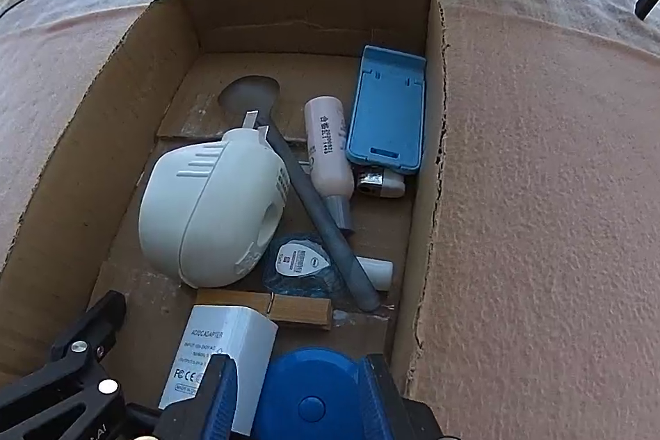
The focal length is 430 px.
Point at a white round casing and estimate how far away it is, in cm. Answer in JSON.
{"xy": [215, 201], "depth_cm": 16.1}
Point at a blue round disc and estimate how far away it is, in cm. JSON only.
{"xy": [307, 427], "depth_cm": 15.5}
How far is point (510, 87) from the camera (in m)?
0.233
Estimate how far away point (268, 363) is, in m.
0.182
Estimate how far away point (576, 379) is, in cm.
16.3
